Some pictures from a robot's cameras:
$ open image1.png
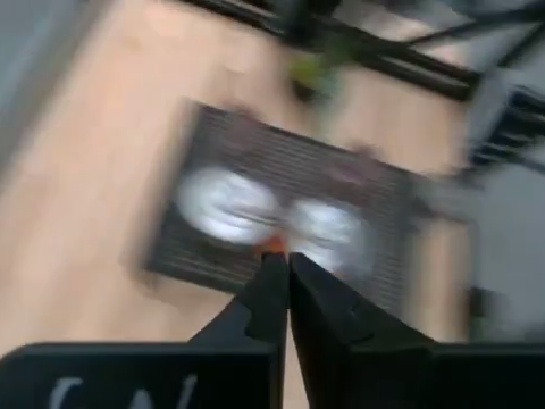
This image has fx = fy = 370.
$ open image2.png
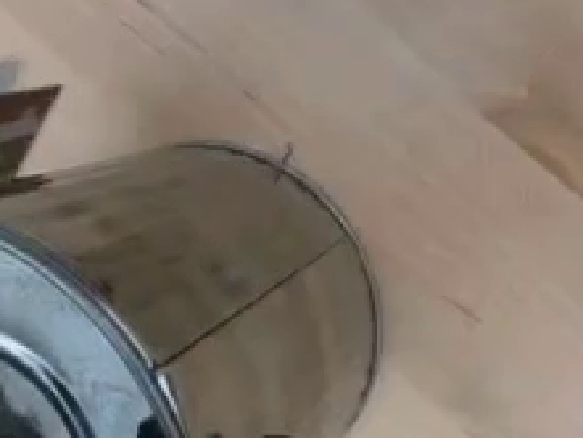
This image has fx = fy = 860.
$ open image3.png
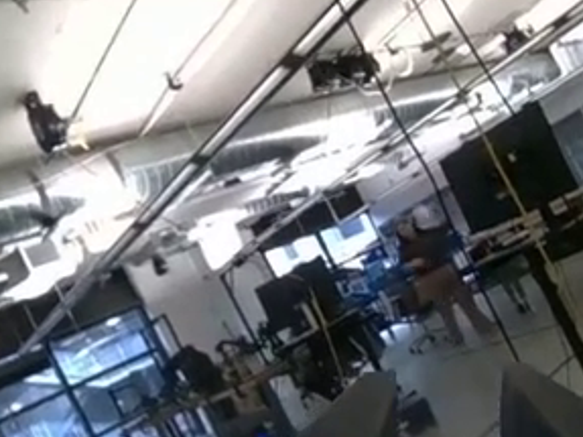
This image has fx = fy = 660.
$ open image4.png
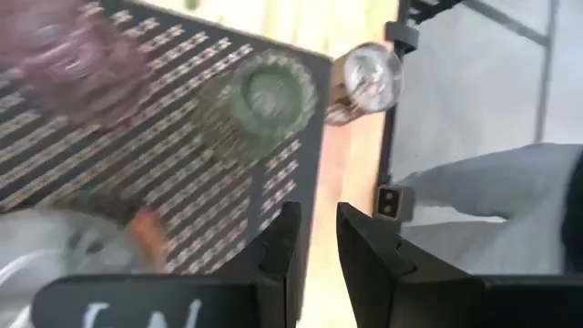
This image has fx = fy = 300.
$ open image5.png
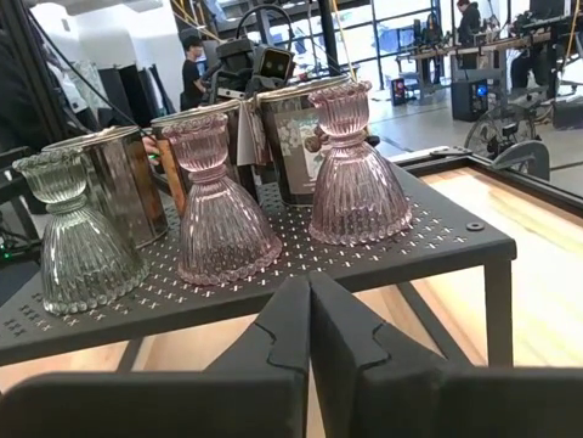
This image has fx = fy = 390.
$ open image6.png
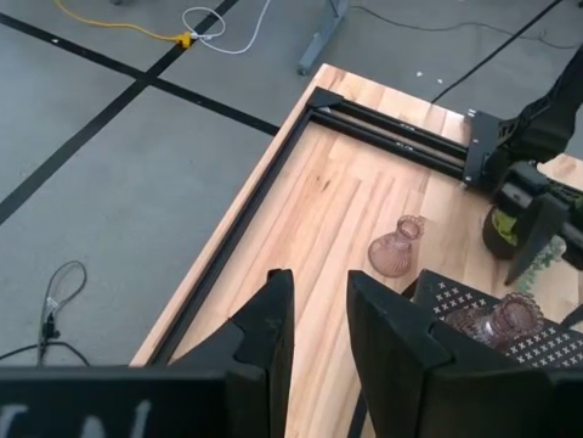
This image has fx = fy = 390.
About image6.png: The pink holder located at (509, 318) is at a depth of 34.4 cm.
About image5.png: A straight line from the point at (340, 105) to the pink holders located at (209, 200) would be 9.7 cm long.
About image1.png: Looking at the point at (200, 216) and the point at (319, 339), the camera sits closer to the point at (319, 339).
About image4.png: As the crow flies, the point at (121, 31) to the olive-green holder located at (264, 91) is 12.0 cm.
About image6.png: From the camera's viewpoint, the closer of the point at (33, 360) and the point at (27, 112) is the point at (33, 360).
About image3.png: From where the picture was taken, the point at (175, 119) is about 554.2 cm away.
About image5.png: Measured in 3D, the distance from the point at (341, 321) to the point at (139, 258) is 22.5 cm.
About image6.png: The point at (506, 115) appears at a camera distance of 230.0 cm.
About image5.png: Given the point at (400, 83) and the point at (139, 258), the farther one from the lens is the point at (400, 83).
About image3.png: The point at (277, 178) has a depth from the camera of 590.0 cm.
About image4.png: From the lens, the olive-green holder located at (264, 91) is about 13.9 cm away.
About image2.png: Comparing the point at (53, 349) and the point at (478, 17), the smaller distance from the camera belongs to the point at (53, 349).
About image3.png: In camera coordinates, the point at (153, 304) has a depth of 571.1 cm.
